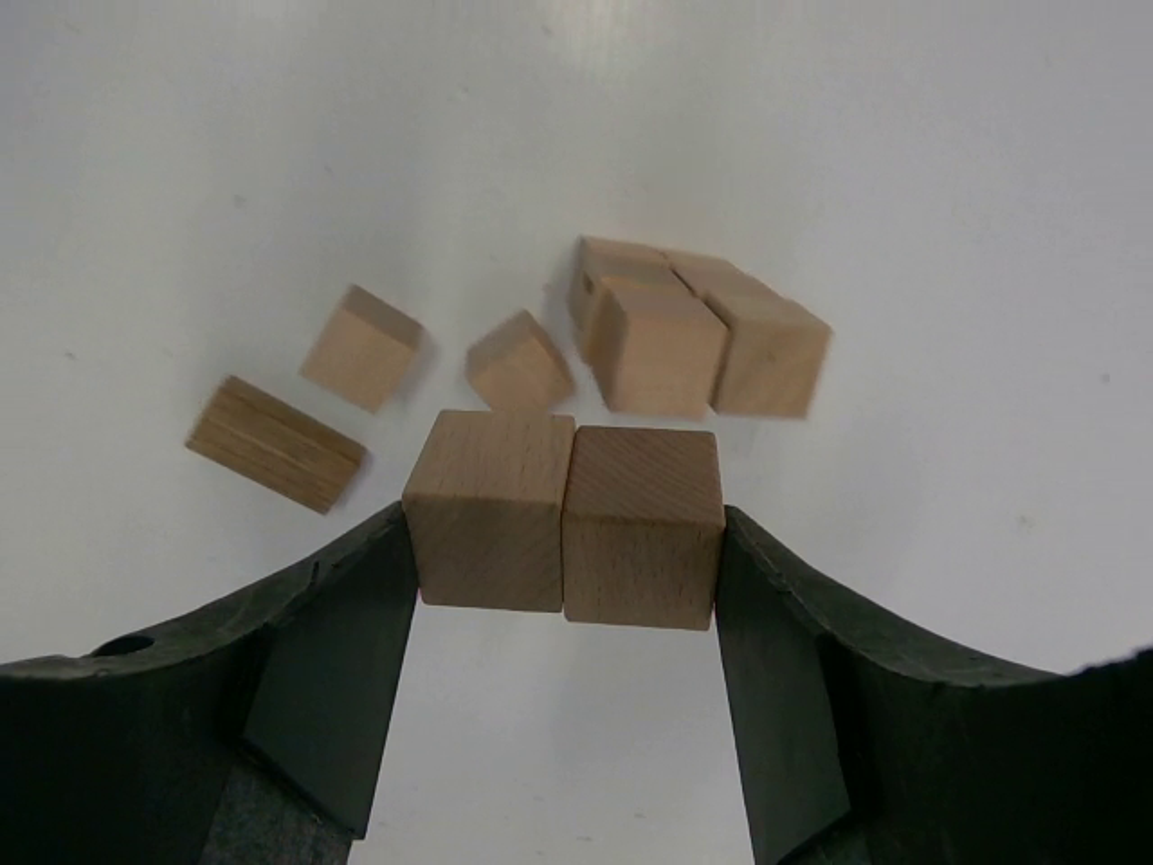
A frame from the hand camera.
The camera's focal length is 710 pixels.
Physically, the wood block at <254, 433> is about 2.3 inches in length.
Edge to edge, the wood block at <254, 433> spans 1.2 inches.
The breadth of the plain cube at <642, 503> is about 1.1 inches.
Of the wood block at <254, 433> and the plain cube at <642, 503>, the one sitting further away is the wood block.
